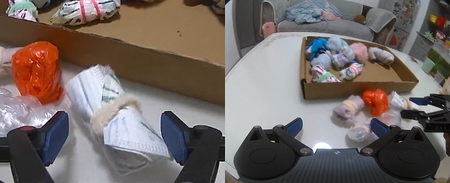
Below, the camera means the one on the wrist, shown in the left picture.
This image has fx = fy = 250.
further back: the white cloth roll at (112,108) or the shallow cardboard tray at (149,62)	the shallow cardboard tray
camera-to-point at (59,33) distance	209 mm
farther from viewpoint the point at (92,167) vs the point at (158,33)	the point at (158,33)
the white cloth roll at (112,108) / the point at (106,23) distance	161 mm
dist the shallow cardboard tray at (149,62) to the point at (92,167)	91 mm
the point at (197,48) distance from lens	236 mm
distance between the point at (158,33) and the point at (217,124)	119 mm
